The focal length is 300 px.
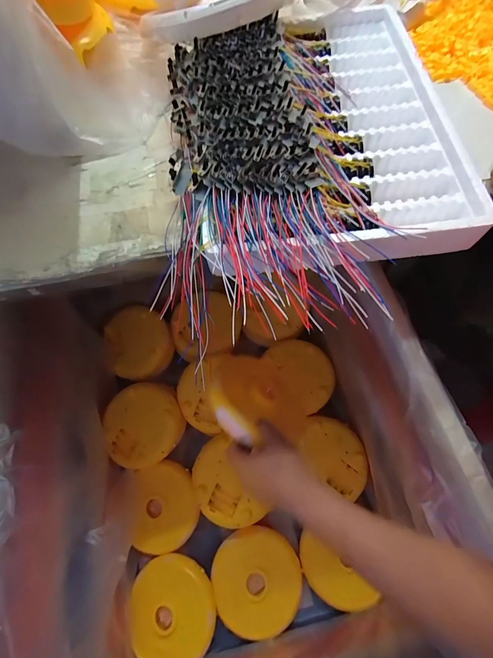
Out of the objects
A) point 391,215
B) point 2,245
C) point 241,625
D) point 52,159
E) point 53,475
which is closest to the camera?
point 391,215

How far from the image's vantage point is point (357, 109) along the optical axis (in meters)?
0.325

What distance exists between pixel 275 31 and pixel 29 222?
352mm

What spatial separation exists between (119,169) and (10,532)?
43.4 cm

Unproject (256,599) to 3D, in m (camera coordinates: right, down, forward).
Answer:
(0.021, 0.542, 0.600)

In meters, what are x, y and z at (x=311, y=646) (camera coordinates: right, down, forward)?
(0.118, 0.574, 0.537)

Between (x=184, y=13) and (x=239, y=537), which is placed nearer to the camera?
(x=184, y=13)

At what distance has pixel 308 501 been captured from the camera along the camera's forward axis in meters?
0.339

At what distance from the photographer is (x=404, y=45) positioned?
0.354 meters

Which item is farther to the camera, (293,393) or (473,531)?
(293,393)

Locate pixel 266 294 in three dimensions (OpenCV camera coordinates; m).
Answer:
(0.016, -0.026, 0.226)

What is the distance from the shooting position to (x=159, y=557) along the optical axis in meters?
0.646

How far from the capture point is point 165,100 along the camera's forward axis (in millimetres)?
380

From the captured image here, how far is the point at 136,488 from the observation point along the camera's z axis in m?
0.675

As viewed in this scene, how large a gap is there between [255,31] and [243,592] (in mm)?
909

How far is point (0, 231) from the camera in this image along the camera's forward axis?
321mm

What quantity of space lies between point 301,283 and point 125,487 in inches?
25.51

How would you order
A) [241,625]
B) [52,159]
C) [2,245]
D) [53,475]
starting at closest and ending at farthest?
[2,245]
[52,159]
[53,475]
[241,625]

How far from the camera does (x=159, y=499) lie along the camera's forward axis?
66.9 centimetres

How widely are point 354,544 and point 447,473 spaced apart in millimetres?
155

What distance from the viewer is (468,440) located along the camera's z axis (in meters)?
0.340

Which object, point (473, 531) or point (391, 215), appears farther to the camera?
point (473, 531)

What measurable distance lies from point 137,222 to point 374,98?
293mm
